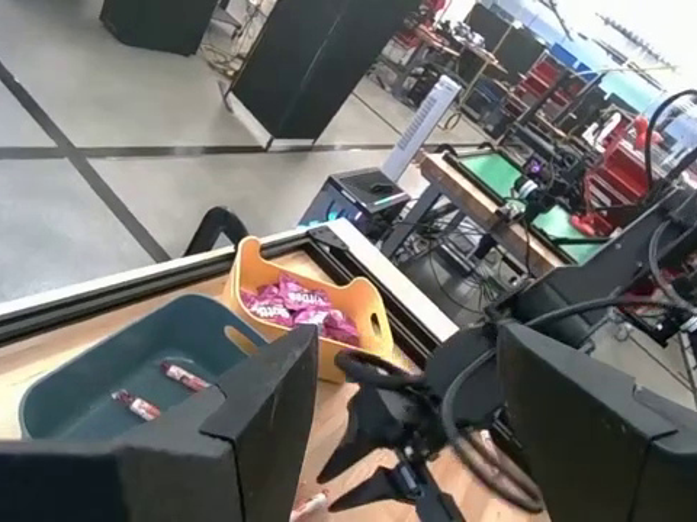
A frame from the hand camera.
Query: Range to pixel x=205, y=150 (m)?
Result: Roughly 2.690 m
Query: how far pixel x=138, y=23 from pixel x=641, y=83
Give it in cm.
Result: Roughly 411.3 cm
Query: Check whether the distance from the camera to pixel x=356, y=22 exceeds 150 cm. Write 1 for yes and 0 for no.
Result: 1
